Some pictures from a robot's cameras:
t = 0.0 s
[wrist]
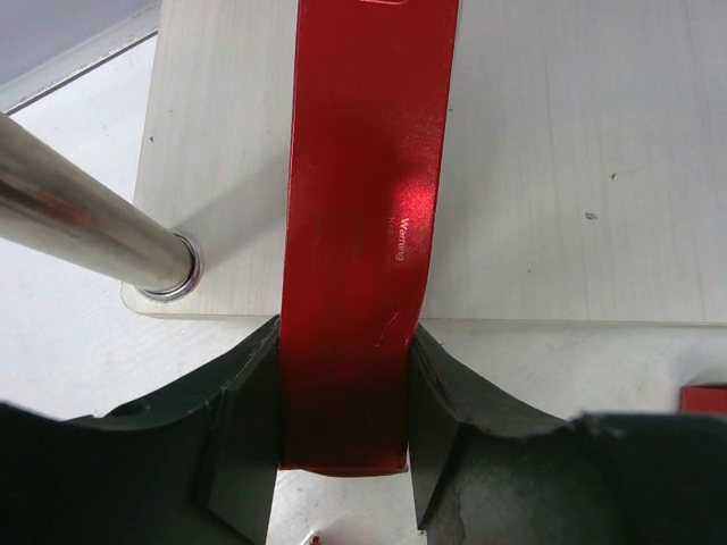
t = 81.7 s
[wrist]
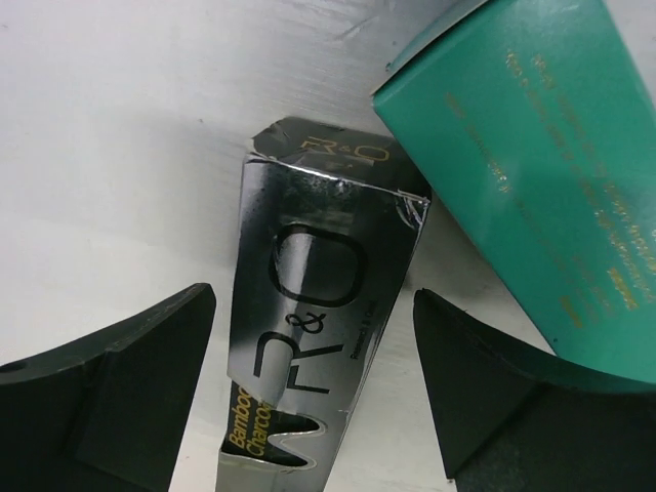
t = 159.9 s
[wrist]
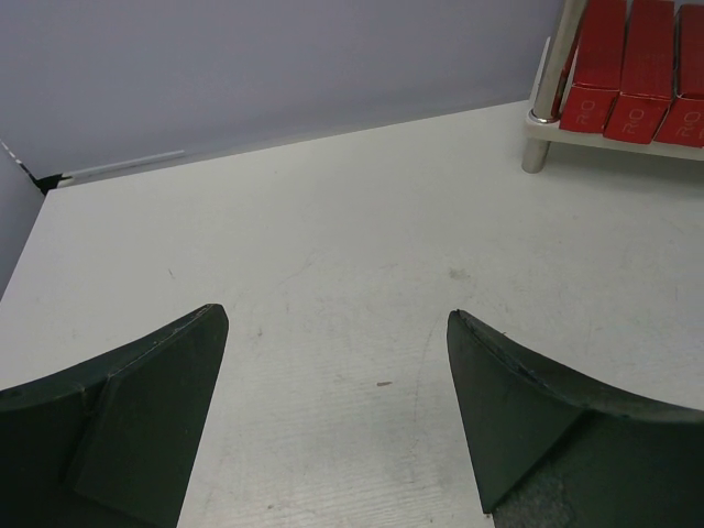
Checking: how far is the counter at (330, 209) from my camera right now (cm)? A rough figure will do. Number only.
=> 49
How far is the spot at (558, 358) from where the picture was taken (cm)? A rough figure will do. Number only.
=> 35
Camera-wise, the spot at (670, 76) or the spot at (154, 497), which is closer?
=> spot at (154, 497)
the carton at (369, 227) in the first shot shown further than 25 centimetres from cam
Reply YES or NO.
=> NO.
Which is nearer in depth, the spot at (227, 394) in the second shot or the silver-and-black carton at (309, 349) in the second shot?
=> silver-and-black carton at (309, 349) in the second shot
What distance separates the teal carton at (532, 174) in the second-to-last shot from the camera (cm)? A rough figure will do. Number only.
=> 8
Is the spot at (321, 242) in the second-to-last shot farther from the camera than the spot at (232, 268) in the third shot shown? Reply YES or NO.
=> NO.
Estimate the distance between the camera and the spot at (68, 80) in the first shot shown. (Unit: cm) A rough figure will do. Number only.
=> 29
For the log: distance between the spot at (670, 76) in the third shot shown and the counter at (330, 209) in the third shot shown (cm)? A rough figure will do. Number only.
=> 34
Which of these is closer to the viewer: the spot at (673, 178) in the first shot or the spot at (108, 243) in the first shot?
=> spot at (108, 243) in the first shot
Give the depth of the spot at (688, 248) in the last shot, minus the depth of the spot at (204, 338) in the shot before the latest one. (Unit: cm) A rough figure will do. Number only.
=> 26
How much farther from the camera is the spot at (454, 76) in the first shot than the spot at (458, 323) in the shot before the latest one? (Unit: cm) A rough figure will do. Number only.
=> 9
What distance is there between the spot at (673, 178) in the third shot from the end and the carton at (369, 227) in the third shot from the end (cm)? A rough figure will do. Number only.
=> 15
